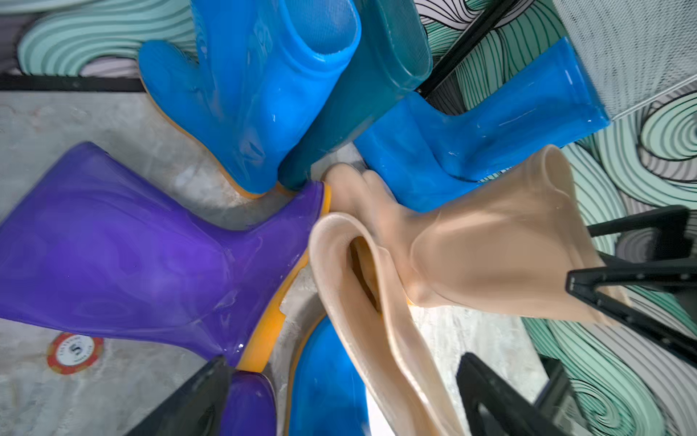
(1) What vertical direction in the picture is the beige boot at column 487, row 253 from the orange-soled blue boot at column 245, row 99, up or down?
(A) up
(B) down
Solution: B
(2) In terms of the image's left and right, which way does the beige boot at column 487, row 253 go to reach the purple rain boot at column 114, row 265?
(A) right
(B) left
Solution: B
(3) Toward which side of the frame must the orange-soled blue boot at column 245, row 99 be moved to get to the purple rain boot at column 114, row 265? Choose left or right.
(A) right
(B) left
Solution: B
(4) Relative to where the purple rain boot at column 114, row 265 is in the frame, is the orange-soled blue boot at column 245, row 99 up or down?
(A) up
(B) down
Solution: A
